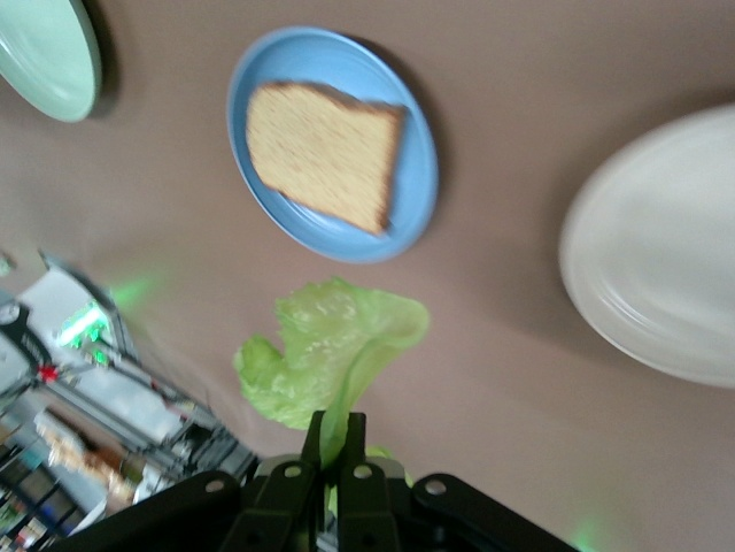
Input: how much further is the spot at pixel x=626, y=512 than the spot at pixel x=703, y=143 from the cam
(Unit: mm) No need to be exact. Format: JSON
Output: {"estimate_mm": 240}
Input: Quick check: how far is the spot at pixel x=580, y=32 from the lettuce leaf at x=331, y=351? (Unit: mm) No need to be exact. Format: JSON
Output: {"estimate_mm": 252}
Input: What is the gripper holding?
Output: The gripper is holding a green lettuce leaf.
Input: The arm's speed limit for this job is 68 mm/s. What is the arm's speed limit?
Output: The arm's speed limit is 68 mm/s.
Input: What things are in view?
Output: A slice of bread on a blue plate, a lettuce leaf, a white plate, a pale green plate, a black gripper and some equipment in the background.
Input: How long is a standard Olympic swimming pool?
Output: 50 metres
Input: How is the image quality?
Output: The image is somewhat soft and blurry, with fairly even lighting and some green glow on the surface.
